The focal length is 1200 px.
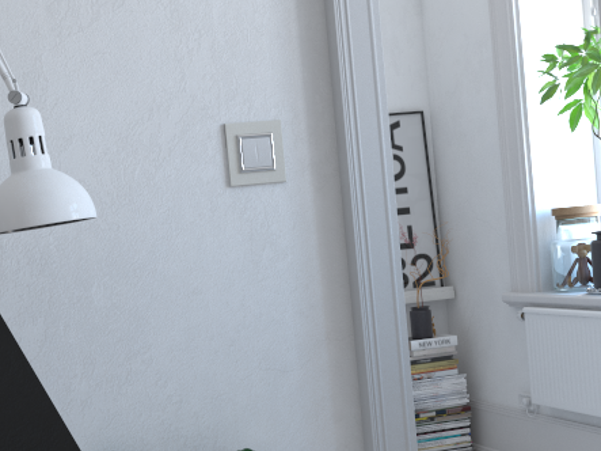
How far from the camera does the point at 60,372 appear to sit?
2.35m

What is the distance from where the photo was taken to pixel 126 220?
240cm

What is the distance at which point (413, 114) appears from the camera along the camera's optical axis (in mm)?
5755

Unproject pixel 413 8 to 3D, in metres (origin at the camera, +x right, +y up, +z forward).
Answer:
(0.52, 1.01, 5.78)

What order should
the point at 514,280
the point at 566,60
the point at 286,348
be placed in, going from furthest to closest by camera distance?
the point at 514,280, the point at 566,60, the point at 286,348

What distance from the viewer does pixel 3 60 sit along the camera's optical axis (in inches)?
83.1

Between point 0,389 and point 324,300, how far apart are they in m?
0.70

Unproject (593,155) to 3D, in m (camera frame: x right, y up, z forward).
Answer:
(1.20, 0.28, 5.13)

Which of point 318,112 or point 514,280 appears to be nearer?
point 318,112

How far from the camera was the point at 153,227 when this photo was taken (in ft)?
7.95

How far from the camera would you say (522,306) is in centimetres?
510

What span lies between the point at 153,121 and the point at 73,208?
435mm

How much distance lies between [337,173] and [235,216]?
0.24m

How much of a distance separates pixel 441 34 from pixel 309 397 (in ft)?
11.1

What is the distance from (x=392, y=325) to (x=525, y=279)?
2.65 metres

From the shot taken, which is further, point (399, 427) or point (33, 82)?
point (399, 427)

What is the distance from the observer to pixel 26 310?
2328mm

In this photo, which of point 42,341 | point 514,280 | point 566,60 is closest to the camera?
point 42,341

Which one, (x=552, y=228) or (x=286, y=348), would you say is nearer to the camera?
(x=286, y=348)

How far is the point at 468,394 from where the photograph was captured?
5.50m

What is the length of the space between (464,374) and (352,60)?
320 cm

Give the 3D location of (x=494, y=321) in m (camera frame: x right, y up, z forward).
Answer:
(0.85, -0.43, 5.39)

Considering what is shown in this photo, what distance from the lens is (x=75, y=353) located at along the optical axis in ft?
7.74
